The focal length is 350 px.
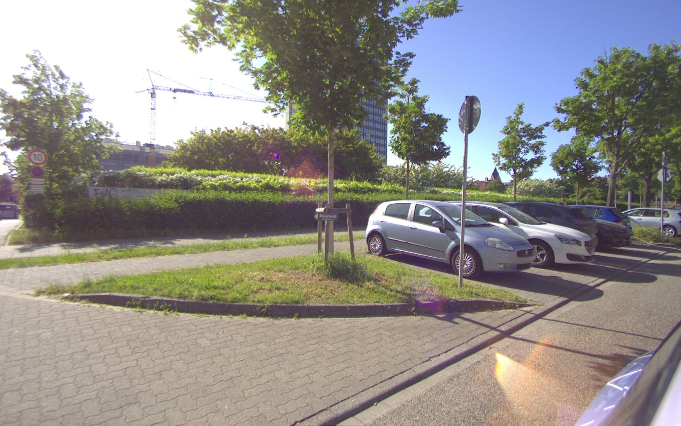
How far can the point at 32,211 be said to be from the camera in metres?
10.9

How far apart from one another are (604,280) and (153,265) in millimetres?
8995

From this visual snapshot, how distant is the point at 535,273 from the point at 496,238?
164 cm

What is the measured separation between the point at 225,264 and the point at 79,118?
16487 mm

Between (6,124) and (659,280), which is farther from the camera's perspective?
(6,124)

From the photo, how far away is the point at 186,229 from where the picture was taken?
1184 centimetres

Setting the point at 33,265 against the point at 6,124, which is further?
the point at 6,124

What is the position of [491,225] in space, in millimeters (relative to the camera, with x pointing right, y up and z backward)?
(3316, -335, -7534)

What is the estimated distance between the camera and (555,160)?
91.2 feet

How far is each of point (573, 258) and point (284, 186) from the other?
14.2 metres

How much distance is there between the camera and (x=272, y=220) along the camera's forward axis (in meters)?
14.4

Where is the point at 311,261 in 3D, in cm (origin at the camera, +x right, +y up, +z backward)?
(-45, -94, -658)

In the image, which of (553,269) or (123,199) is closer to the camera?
(553,269)

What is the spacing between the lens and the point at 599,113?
17.6 m

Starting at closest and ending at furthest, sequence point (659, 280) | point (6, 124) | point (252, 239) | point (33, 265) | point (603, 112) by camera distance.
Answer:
point (33, 265), point (659, 280), point (252, 239), point (6, 124), point (603, 112)

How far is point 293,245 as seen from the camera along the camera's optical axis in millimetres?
9625

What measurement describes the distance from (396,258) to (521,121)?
15.6 m

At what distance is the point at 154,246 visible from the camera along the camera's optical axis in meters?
8.48

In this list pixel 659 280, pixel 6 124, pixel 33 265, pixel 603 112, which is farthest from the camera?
pixel 603 112

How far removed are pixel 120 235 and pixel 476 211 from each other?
391 inches

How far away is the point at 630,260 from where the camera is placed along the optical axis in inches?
384

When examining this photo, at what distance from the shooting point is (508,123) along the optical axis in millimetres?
20176

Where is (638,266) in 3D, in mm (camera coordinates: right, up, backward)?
(7800, -1420, -9066)
